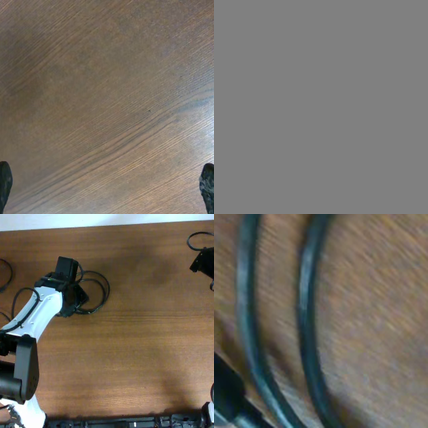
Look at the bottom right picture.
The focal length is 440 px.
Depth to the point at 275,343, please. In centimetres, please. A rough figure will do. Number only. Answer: 14
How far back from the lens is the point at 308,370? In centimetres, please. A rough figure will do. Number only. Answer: 14
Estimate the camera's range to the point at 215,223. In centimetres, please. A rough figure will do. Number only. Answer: 13
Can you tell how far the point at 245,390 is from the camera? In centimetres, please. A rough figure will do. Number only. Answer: 14
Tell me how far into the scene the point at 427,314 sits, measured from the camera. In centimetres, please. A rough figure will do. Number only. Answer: 15
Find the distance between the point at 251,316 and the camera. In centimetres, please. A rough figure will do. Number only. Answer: 13
